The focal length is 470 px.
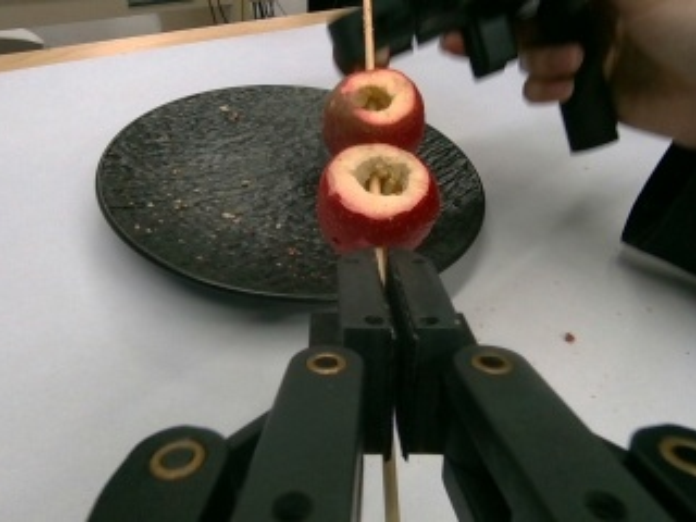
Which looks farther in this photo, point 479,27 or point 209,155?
point 209,155

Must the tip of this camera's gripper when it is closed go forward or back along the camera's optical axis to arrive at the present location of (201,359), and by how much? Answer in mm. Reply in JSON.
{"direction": "forward", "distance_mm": 74}

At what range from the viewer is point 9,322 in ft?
0.618

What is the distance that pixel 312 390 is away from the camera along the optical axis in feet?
0.213

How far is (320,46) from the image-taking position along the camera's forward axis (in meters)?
0.473

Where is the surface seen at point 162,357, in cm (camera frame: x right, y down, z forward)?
(-7.4, 3.9, 18.6)

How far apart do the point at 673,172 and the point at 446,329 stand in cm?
24.6

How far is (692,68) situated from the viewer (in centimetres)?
21.2

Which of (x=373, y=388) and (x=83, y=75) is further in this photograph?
(x=83, y=75)

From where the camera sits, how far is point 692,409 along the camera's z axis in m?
0.201

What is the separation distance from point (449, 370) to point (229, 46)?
0.446 metres

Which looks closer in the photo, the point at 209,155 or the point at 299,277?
the point at 299,277

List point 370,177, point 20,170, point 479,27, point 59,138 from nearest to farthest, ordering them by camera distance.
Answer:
1. point 370,177
2. point 479,27
3. point 20,170
4. point 59,138

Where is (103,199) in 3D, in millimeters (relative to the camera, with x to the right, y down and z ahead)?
(-114, -29, 215)

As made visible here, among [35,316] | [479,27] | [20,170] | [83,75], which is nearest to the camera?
[35,316]

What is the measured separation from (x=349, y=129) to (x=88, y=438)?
0.136m

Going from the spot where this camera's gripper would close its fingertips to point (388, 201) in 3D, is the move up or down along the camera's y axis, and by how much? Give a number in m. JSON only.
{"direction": "up", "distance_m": 0.022}

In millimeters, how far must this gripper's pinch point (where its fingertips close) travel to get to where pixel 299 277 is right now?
96

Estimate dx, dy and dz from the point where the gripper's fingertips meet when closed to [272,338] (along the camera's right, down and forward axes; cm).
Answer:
(-3.8, 2.5, 8.7)

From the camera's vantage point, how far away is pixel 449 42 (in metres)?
0.260

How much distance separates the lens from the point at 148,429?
0.164 m

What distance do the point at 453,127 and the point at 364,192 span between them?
28.9cm

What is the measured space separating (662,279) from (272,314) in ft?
0.702

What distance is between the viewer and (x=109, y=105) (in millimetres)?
331

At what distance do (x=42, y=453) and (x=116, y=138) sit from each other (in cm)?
16.8

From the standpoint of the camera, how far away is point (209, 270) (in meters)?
0.197

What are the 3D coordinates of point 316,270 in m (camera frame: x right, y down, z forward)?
(-0.014, 0.004, 0.213)
